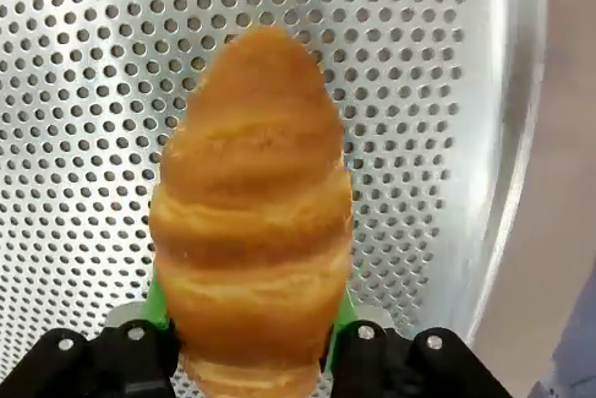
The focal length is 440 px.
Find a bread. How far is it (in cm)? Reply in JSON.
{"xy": [252, 200], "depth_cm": 10.0}
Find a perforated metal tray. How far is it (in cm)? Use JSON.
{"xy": [43, 16], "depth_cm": 14.5}
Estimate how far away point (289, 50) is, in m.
0.102
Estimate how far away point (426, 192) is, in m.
0.173
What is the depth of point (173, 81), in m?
0.155
